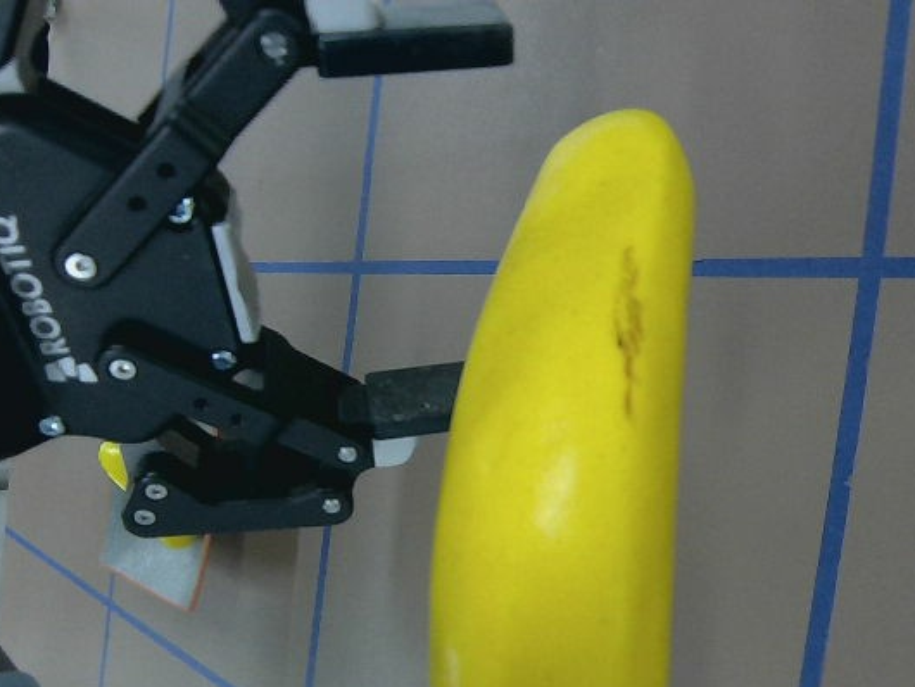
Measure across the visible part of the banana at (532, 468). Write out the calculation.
Real span ≈ 3.9 cm
Edge pixels: (446, 464), (675, 475)
Span in the image = √((675 - 446)² + (475 - 464)²) = 229 px
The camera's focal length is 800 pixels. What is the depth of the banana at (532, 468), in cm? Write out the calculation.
Distance from the camera = focal length × real span / span in the image = 800 × 3.9 / 229 = 13.6 cm
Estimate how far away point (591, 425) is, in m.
0.128
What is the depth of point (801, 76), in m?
0.410
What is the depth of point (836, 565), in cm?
38.8
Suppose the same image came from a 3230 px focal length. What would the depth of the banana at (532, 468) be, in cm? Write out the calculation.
Distance from the camera = focal length × real span / span in the image = 3230 × 3.9 / 229 = 55.0 cm
